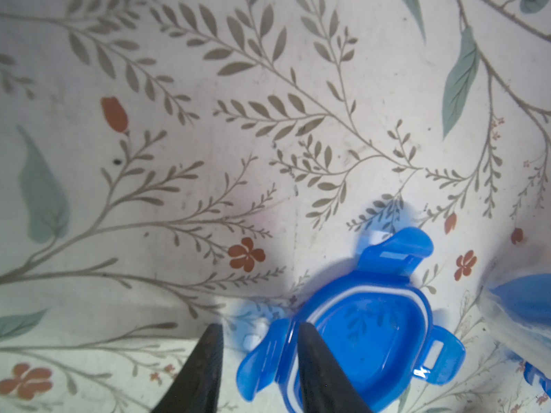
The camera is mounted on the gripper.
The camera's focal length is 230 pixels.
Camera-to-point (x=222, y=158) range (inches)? About 3.1 inches
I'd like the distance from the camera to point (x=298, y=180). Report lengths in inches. About 3.5 inches
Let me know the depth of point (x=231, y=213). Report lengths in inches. About 3.3 inches
